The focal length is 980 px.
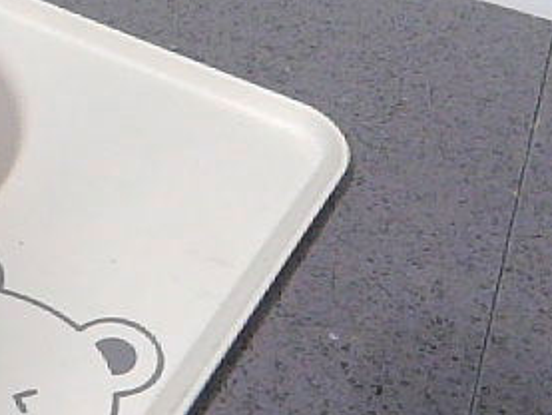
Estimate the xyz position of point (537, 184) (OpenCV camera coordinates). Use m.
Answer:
(0.119, -0.010, 0.479)

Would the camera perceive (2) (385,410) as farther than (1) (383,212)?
No

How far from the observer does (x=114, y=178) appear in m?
0.420

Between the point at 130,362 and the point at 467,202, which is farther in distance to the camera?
the point at 467,202

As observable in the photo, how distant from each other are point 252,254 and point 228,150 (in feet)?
0.215

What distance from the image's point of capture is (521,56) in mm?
562

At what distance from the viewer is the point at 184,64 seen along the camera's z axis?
474 mm

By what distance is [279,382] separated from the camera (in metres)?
0.359

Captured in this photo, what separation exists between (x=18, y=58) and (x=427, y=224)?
0.207 metres

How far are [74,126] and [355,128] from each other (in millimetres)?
136

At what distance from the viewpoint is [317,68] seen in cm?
51.9

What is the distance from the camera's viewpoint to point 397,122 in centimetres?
49.6

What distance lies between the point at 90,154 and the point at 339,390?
15.2cm

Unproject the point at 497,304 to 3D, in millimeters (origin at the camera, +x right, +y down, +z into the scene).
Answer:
(88, 39, 412)

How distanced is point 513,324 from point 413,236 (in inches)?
2.22

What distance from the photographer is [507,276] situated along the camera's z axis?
1.400 ft

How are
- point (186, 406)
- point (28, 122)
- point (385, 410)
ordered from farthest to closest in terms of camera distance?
point (28, 122), point (385, 410), point (186, 406)

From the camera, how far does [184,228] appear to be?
40.6 cm

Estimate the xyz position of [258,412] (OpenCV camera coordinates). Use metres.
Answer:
(-0.006, 0.072, 0.347)

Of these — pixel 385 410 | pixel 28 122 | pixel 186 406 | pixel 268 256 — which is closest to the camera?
pixel 186 406

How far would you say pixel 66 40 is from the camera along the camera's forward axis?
48.9cm

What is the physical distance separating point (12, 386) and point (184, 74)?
0.650 feet

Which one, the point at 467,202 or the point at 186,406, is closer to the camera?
the point at 186,406
